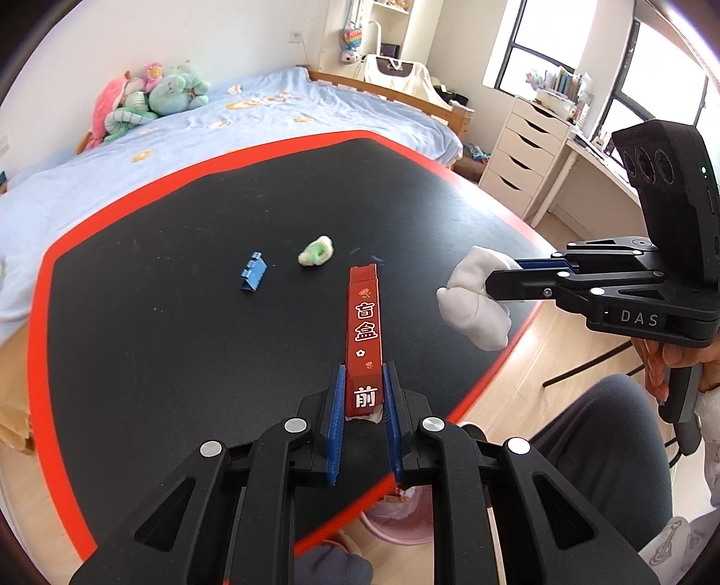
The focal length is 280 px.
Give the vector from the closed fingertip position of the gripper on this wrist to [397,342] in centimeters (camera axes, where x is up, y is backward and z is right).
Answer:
(0.3, -10.3, 2.9)

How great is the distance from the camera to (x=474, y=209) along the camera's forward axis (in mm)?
398

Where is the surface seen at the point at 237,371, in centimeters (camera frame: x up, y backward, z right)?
(-5.1, -19.4, -9.7)

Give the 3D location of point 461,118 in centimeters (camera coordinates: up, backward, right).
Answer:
(67.0, -78.5, 35.4)

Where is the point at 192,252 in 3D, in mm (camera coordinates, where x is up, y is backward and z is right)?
(57, -256, -186)

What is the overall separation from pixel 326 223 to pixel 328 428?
272 millimetres

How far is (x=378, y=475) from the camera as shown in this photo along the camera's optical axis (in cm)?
16.5

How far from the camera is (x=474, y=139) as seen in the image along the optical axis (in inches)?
71.80

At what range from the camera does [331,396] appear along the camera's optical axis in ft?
0.310

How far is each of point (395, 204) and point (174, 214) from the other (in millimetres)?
304

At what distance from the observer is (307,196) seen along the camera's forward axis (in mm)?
343

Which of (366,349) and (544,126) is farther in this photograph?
(544,126)

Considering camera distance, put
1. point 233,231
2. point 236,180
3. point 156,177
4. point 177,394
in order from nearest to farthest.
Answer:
point 177,394
point 233,231
point 236,180
point 156,177

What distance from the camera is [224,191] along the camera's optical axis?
0.331 metres

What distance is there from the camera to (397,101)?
3.110 ft

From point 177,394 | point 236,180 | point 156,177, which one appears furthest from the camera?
point 156,177

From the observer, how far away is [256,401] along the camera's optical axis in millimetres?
183

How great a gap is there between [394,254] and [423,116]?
33.94 inches

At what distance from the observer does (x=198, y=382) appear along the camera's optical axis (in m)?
0.181

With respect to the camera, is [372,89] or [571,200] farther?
[571,200]

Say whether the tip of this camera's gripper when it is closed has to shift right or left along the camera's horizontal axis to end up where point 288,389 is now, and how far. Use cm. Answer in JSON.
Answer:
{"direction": "left", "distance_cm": 5.5}

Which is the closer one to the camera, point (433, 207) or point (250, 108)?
point (433, 207)

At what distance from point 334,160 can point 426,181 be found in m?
0.159

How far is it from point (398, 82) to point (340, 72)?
0.353m

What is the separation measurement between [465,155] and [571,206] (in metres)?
0.867

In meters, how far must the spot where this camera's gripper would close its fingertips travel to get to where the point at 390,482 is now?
0.096

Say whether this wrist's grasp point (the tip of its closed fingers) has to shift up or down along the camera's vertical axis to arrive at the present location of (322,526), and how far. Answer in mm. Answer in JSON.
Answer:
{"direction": "down", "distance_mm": 110}
